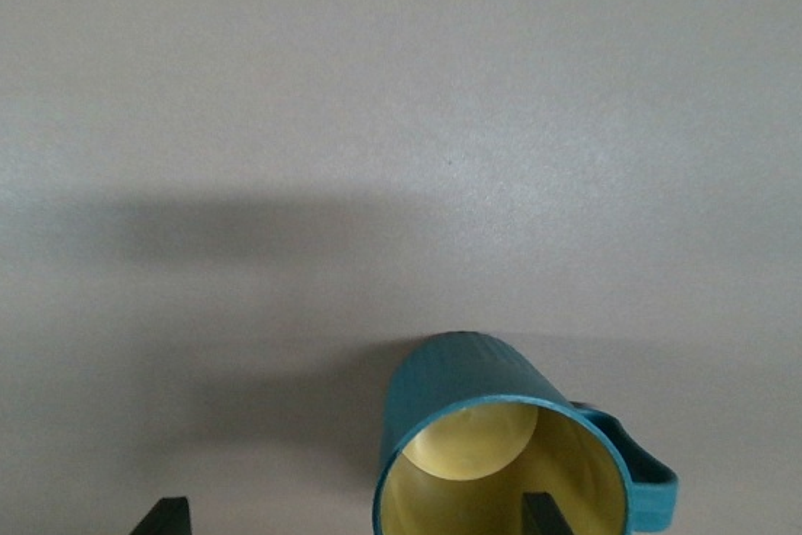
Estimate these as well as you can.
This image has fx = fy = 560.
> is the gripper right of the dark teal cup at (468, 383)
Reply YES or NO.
NO
